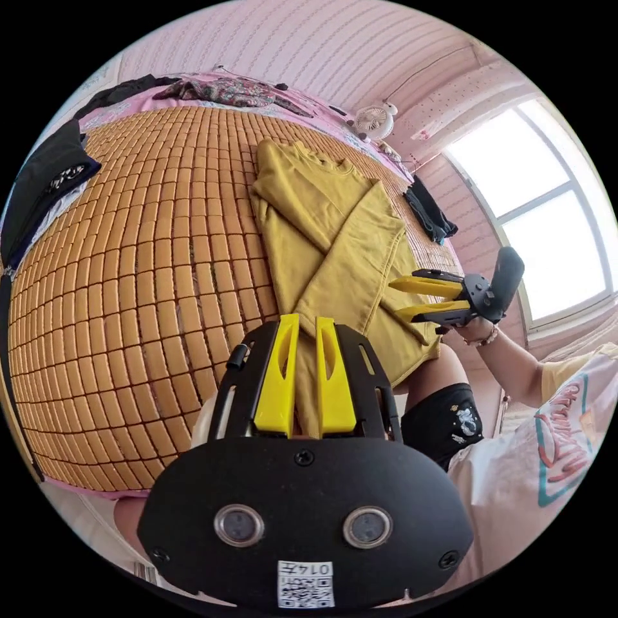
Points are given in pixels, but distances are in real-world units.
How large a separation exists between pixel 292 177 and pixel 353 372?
0.336m

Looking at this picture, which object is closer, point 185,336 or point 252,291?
point 185,336

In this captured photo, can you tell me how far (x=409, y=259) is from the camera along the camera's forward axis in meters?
0.392

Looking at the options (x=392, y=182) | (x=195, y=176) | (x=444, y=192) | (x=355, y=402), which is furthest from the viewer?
(x=444, y=192)

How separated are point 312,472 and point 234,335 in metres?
0.152

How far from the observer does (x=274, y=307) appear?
0.202 m

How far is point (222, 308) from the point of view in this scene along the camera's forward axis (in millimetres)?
170

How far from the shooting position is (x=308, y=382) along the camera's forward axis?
0.180 m

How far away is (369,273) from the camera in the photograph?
272mm

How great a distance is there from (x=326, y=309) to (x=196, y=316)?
141 mm

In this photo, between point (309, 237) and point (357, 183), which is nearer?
point (309, 237)

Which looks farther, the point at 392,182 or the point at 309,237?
the point at 392,182

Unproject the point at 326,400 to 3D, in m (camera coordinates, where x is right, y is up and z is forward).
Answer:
(0.006, -0.034, 0.069)

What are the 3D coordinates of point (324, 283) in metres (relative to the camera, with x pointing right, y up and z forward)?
(0.015, 0.039, 0.217)

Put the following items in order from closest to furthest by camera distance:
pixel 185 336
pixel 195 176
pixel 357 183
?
1. pixel 185 336
2. pixel 195 176
3. pixel 357 183

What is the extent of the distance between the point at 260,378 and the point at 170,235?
19.3 centimetres

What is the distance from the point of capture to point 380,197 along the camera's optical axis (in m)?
0.413

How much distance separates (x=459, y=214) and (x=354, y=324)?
1.588 metres

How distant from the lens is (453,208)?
1035mm

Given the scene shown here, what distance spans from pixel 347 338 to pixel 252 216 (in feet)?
0.699

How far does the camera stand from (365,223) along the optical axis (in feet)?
1.119

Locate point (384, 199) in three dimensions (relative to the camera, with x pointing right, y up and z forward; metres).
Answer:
(0.202, 0.321, 0.420)

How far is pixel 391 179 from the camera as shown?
0.594 m
